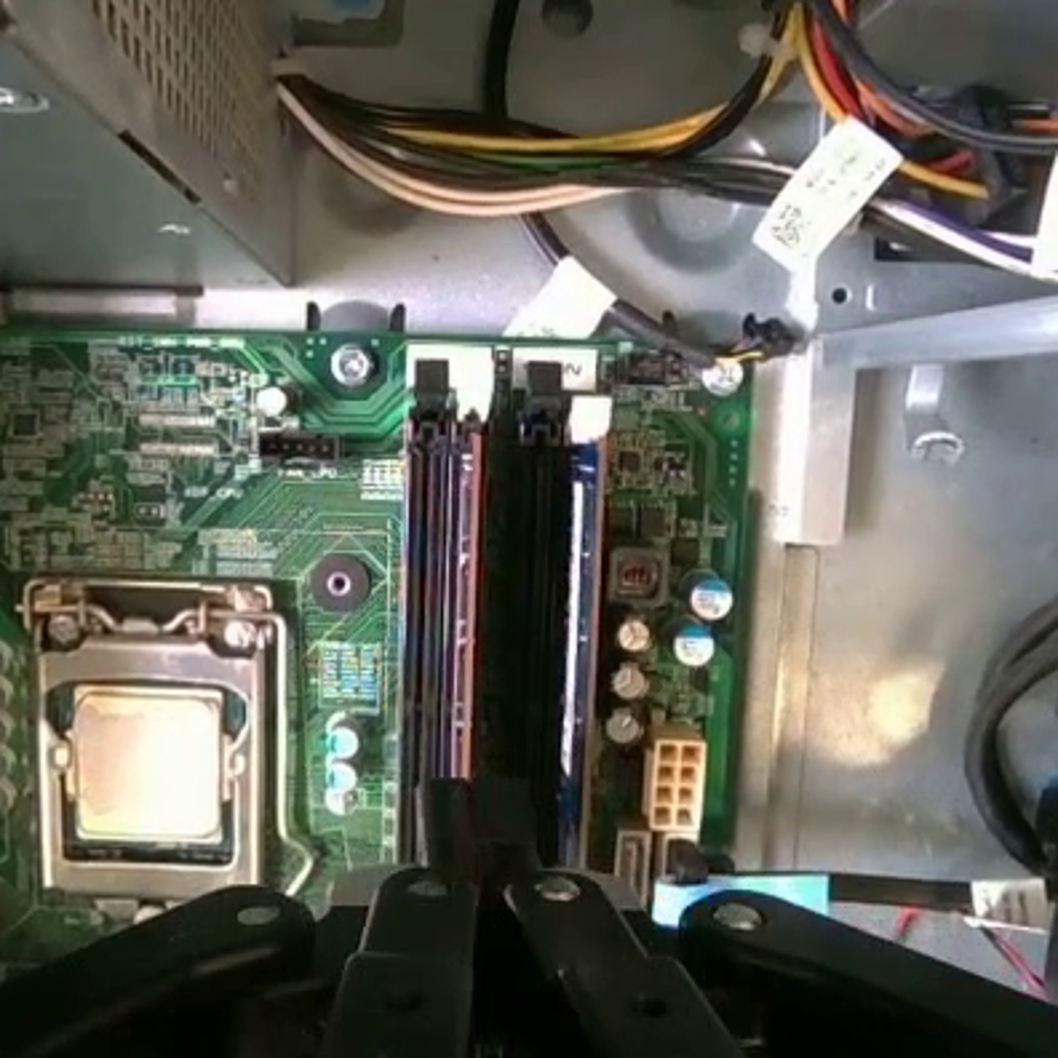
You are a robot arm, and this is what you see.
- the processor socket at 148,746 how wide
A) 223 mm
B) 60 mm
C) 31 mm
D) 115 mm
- C
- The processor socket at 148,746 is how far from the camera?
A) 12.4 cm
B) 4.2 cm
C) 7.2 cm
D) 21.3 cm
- D
